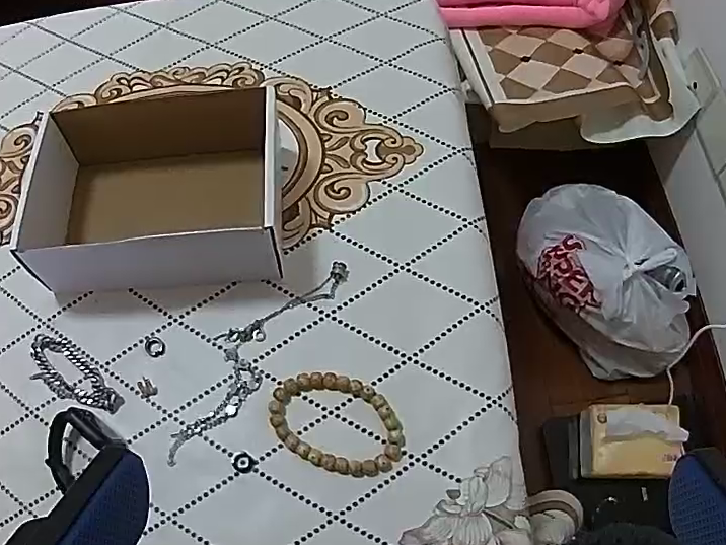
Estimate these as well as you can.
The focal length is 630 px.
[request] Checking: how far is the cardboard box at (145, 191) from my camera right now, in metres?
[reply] Close to 0.456 metres.
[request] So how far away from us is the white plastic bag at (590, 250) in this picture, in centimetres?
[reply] Maybe 78.0 centimetres.
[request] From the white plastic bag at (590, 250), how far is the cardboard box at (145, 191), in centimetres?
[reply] Roughly 54.7 centimetres in a straight line.
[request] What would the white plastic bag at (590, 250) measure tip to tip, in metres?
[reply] I'd guess 0.311 metres.
